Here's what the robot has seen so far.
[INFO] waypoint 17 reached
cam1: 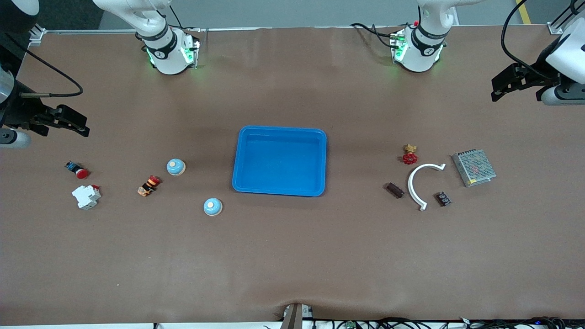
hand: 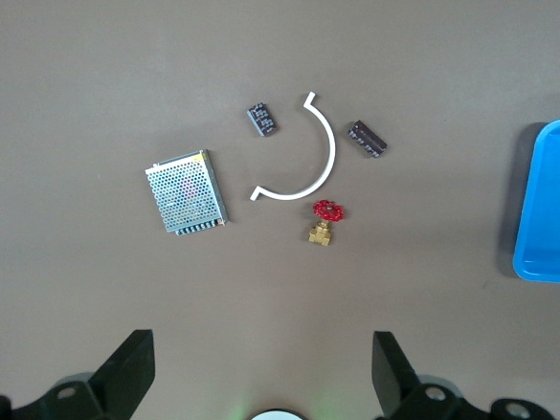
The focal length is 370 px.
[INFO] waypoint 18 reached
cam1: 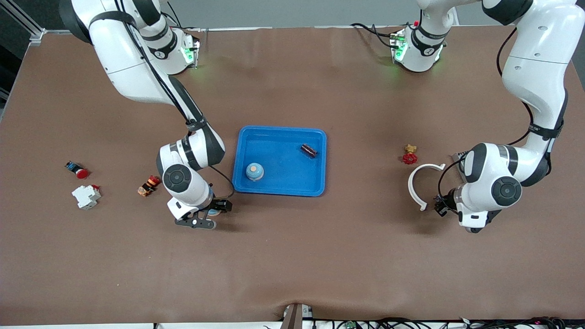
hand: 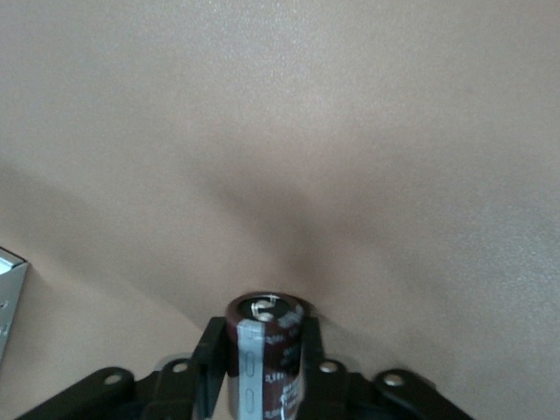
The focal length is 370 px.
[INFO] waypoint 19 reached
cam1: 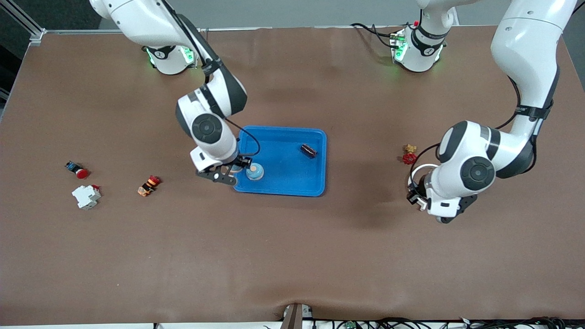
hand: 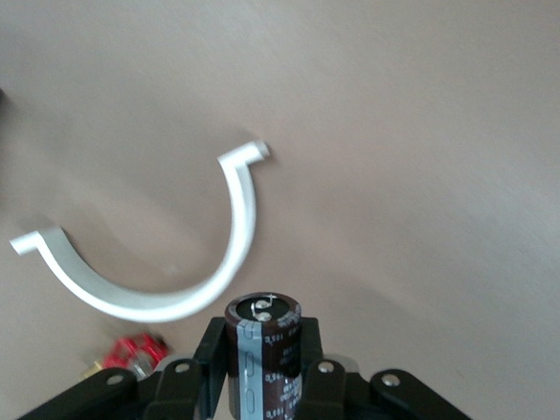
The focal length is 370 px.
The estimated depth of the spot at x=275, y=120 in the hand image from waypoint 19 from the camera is 243 mm.
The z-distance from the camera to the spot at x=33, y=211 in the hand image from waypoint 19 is 289 mm.
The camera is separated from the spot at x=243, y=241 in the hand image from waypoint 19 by 245 mm.
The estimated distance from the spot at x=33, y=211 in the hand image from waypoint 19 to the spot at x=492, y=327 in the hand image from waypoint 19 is 352 mm.
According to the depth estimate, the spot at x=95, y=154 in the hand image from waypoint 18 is 159 mm from the camera.
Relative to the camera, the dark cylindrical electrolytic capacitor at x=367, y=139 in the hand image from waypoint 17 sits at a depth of 587 mm.
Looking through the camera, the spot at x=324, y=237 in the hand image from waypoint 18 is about 151 mm away.
